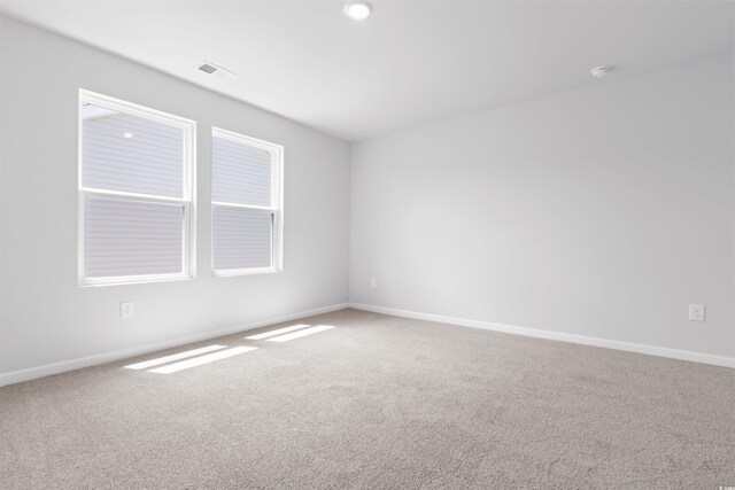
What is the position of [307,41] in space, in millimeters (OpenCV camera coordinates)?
(-452, -1523, 2773)

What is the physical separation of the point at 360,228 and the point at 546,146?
2594 mm

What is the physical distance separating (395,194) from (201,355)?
119 inches

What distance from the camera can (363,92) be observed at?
146 inches

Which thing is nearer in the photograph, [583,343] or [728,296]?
[728,296]

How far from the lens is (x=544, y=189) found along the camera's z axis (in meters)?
3.81

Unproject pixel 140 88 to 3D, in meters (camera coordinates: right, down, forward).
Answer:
(-1.92, -1.33, 3.14)

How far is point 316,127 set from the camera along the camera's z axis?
4.79m

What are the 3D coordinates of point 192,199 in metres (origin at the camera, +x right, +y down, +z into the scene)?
(-1.68, -0.44, 3.56)

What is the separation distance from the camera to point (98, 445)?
1.75 meters

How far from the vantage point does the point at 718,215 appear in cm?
296

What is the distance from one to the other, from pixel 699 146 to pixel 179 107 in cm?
450

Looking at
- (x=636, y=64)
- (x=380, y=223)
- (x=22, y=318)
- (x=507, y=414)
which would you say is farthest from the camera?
(x=380, y=223)

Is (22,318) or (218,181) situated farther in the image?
(218,181)

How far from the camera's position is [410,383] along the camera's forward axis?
2.56 meters

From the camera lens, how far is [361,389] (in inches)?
96.8

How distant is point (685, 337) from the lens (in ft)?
10.2

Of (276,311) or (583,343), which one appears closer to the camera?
(583,343)

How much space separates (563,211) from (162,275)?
3.88 m

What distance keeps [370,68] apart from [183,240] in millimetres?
2342

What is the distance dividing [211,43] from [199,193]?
54.2 inches

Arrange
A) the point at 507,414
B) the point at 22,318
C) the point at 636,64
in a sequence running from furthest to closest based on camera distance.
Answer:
1. the point at 636,64
2. the point at 22,318
3. the point at 507,414

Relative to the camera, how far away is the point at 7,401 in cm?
223
